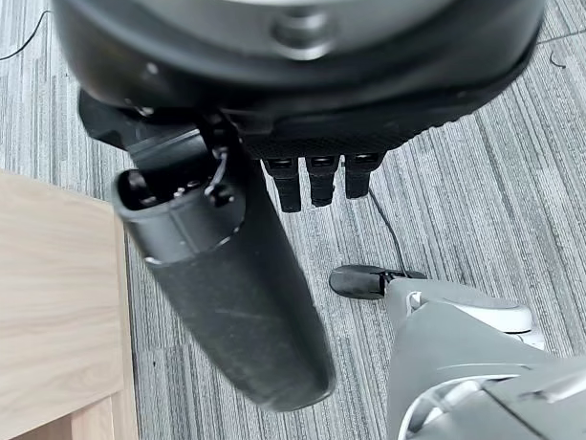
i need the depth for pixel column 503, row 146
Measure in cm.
54.8 cm
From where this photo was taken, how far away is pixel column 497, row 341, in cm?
16.3 cm
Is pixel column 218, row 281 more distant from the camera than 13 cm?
no
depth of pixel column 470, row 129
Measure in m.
0.566 m
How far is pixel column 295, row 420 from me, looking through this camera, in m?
0.567 m
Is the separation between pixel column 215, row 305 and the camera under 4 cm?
no
